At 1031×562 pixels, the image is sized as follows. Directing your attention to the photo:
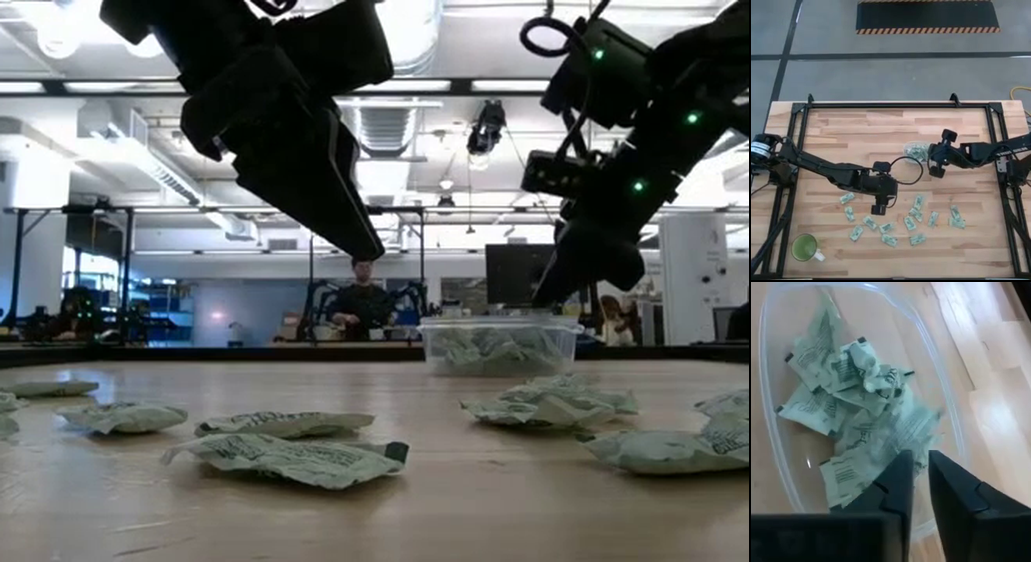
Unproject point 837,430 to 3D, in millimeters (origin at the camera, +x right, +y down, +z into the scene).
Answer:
(-30, 5, 142)

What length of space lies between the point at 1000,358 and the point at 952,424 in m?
0.102

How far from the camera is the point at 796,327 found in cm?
17.7

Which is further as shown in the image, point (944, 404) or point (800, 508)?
point (944, 404)

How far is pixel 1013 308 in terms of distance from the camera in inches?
11.29

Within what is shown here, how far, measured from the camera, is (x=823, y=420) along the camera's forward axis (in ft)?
0.458

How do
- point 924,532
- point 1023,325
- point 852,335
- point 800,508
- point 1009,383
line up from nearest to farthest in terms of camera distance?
point 800,508 < point 924,532 < point 852,335 < point 1009,383 < point 1023,325

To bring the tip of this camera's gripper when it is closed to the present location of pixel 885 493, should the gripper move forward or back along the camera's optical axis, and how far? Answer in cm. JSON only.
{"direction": "back", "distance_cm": 4.0}

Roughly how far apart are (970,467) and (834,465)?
0.110 m

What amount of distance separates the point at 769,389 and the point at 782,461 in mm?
45

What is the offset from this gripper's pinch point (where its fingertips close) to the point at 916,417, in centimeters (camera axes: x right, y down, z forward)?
(-0.1, -2.0, 3.6)

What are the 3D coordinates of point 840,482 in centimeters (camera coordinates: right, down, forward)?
(-2.8, 3.4, 14.2)

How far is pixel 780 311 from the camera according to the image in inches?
6.92

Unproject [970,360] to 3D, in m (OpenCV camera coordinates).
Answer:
(0.074, -0.058, 0.233)

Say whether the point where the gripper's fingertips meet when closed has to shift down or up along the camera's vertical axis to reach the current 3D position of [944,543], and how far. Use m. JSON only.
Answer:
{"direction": "down", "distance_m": 0.025}

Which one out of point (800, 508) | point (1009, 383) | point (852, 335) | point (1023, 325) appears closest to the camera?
point (800, 508)

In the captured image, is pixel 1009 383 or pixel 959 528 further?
pixel 1009 383

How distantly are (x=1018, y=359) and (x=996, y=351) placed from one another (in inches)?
1.19

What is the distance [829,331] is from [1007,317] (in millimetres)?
221

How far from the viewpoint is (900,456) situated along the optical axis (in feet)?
0.328

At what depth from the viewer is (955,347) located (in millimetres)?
230

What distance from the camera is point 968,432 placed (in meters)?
0.206

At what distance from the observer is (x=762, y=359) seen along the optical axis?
161 mm

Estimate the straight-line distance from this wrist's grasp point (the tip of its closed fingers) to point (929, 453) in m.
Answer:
0.005

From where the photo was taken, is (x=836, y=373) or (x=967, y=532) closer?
(x=967, y=532)

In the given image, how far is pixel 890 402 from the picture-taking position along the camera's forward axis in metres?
0.145
